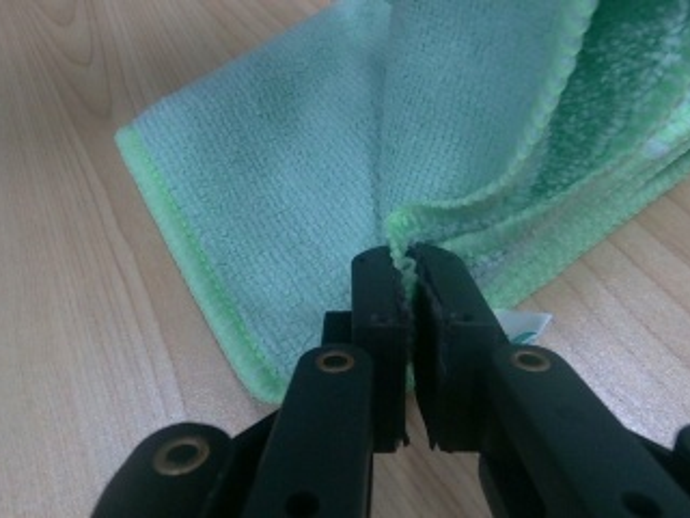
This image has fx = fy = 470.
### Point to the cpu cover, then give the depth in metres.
I'd need a view that shows the cpu cover, and this one doesn't.

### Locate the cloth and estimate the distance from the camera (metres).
x=337, y=130, 0.128 metres

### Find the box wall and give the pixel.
No box wall in view, so I can't say.

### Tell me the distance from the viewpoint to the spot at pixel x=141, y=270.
The camera is 0.147 metres from the spot at pixel x=141, y=270.

